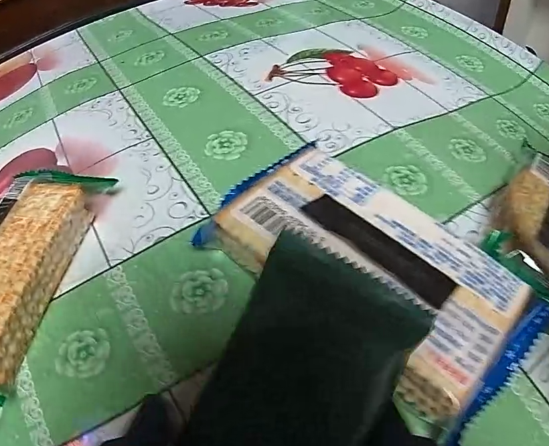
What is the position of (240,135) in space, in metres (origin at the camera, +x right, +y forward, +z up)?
(-0.017, 0.206, 0.045)

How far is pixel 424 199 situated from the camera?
17.4cm

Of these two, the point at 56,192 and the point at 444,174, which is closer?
the point at 56,192

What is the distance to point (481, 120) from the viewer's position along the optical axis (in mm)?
220

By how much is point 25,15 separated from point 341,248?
3.317ft

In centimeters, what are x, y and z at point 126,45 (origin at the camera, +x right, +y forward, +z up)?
(-11.4, 29.2, 14.4)

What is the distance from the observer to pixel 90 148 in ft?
0.677

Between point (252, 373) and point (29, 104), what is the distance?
0.256m

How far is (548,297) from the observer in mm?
125

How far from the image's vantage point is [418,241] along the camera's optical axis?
135 mm

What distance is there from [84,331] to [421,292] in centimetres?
11.8

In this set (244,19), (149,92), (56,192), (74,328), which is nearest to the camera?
(74,328)

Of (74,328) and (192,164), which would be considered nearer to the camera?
(74,328)

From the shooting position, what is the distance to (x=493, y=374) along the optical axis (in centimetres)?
10.5

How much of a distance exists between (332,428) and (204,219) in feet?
0.342

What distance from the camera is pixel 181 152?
200 mm

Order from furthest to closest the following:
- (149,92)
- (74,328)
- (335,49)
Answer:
(335,49) > (149,92) > (74,328)

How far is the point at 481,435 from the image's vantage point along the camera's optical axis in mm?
108

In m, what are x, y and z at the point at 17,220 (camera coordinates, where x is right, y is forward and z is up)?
(-0.107, 0.149, 0.005)

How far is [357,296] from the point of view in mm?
102

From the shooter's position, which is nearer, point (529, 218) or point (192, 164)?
point (529, 218)

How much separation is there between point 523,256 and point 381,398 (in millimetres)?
86

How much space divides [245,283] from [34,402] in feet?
0.293
